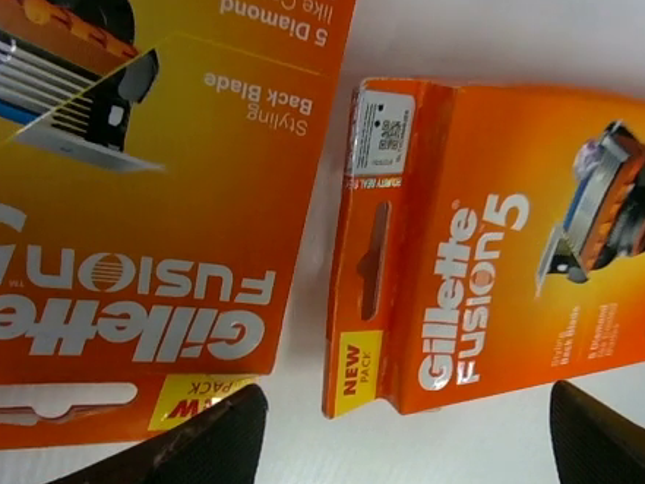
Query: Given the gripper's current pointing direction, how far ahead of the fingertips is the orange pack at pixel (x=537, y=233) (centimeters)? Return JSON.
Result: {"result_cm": 5.4}
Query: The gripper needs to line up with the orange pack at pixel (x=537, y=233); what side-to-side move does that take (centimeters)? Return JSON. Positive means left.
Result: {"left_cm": -4.2}
